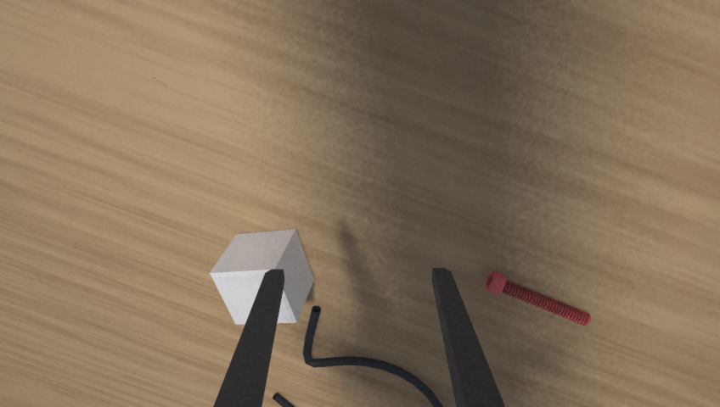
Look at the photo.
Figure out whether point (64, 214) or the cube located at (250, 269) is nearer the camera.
cube located at (250, 269)
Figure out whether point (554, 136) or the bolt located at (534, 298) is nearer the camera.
point (554, 136)
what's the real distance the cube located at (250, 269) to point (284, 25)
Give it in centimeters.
9.3
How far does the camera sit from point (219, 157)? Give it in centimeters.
19.2
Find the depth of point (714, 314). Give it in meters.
0.188
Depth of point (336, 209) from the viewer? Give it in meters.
0.195
